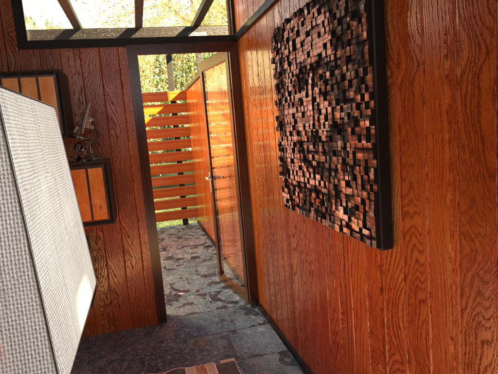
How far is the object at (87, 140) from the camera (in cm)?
263.4
